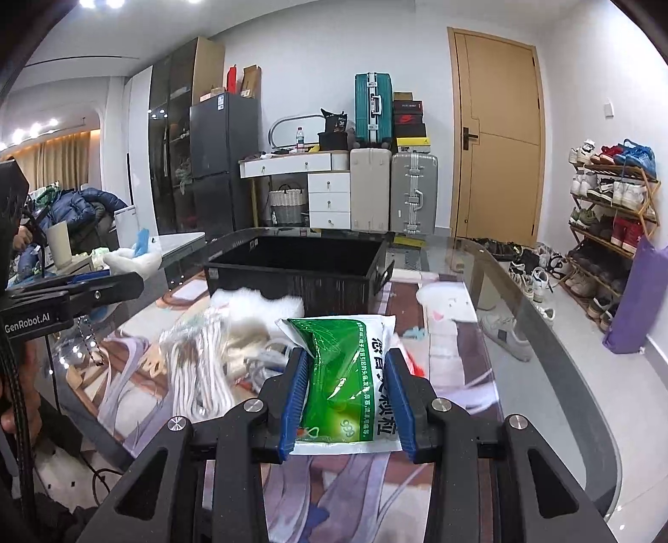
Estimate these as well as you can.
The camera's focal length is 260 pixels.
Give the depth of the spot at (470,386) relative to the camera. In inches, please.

7.1 in

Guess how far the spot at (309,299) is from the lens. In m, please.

0.227 m

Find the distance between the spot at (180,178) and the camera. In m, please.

2.395 m

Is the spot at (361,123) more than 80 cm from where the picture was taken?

yes

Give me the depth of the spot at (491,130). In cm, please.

178.8 cm

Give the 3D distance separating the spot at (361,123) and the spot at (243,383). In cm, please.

199.6 cm

